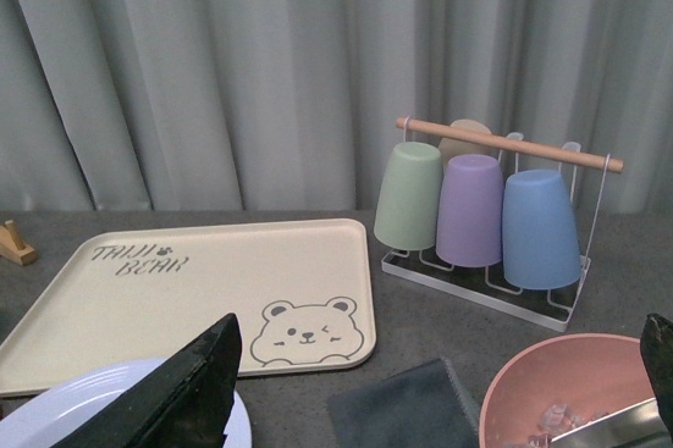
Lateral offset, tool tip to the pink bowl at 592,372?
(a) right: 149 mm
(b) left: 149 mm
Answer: a
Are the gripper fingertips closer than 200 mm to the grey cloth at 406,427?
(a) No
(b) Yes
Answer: a
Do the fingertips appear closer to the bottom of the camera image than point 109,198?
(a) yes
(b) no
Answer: a
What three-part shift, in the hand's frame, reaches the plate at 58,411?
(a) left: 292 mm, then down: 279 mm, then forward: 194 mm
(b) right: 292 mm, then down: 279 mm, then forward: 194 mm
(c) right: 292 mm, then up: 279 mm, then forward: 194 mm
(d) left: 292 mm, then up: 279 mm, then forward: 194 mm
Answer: a
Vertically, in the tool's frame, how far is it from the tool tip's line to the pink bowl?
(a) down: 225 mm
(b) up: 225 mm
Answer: a
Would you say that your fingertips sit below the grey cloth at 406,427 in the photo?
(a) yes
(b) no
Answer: b
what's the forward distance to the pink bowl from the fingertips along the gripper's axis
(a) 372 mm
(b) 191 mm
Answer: b
